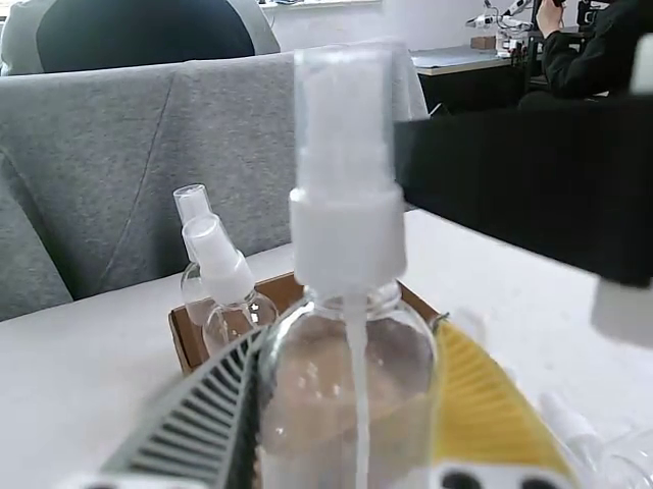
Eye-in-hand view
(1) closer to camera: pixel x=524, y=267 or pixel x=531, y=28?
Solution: Pixel x=524, y=267.
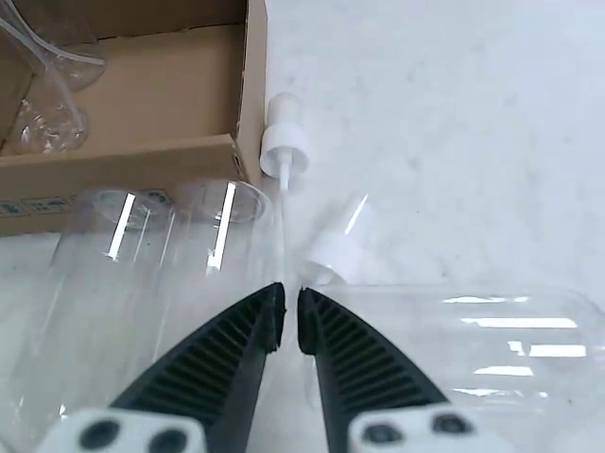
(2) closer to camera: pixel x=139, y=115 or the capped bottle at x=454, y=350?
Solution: The capped bottle at x=454, y=350.
